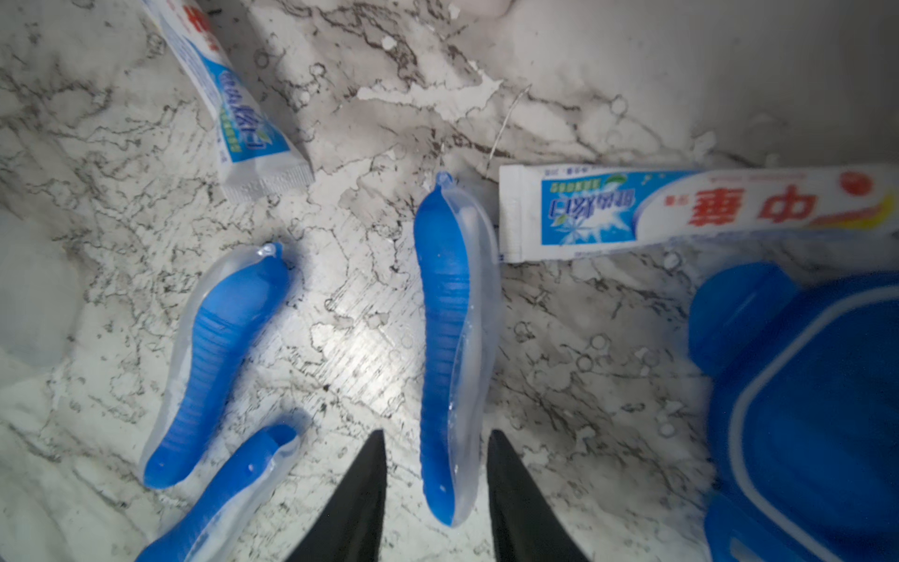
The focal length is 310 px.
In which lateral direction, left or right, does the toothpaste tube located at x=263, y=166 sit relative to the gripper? Left, that's it.
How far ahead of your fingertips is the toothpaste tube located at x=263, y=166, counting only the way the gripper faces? Roughly 48 millimeters ahead of the tips.
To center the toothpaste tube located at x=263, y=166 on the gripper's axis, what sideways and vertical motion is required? You'd move 61 millimeters left and 70 millimeters up.
